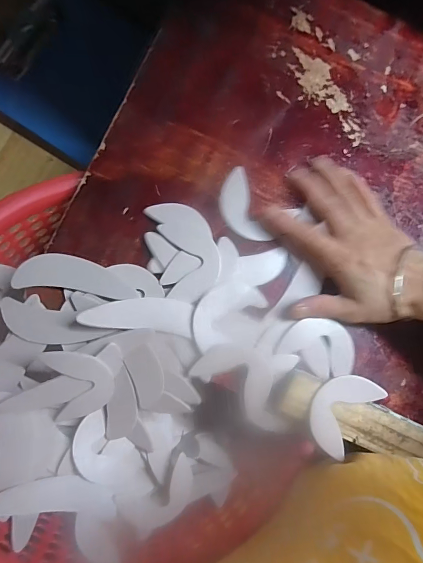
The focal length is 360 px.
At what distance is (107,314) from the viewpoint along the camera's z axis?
280 mm

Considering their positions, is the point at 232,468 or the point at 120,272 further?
the point at 232,468

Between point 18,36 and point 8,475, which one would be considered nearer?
point 8,475

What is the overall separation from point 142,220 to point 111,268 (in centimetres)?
5.0

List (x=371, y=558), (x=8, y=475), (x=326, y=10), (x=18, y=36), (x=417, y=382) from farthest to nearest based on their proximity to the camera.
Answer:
1. (x=18, y=36)
2. (x=326, y=10)
3. (x=417, y=382)
4. (x=8, y=475)
5. (x=371, y=558)

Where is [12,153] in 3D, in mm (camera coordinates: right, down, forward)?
(-278, -176, 544)

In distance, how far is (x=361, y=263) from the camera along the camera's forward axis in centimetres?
28.4

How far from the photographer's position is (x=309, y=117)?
34.1 centimetres

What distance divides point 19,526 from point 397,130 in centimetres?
46.3

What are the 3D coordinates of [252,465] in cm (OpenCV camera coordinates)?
(3.8, 17.5, 32.9)

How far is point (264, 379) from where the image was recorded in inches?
11.41

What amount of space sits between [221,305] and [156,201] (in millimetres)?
104

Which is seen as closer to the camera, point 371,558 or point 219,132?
point 371,558

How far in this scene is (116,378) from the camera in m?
0.288

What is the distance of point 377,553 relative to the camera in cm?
17.0

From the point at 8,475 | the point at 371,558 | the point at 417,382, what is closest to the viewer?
the point at 371,558

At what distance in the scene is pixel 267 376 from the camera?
29.1 centimetres

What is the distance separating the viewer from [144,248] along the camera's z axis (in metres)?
0.307

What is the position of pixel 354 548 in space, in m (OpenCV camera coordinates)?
(0.077, 0.143, 0.179)

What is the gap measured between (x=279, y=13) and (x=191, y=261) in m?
0.248

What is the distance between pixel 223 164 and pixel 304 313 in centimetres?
14.7

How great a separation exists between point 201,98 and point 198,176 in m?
0.070

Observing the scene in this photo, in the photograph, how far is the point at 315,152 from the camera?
1.095ft
